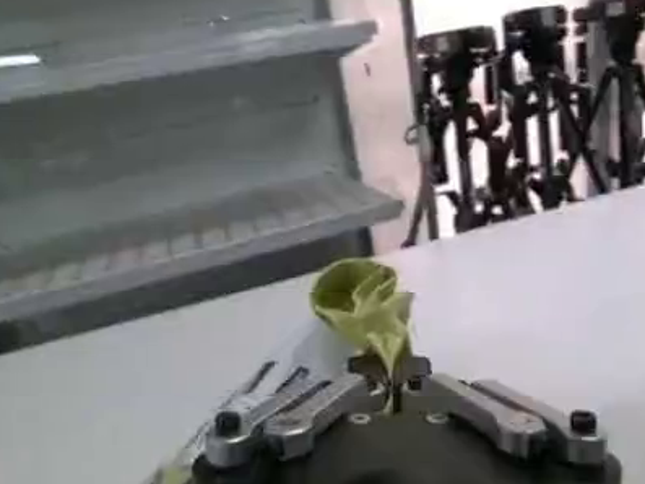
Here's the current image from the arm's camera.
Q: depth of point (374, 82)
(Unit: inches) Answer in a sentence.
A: From the viewpoint of this photo, point (374, 82) is 57.0 in away.
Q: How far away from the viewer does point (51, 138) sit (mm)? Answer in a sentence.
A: Point (51, 138) appears at a camera distance of 1247 mm.
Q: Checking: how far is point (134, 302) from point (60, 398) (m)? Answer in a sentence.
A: Point (134, 302) and point (60, 398) sit about 0.884 m from each other.
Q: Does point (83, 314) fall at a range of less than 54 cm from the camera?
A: no
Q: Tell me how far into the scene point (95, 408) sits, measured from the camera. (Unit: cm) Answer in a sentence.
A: From where the picture was taken, point (95, 408) is about 45.8 cm away.
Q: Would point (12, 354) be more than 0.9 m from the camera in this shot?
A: no
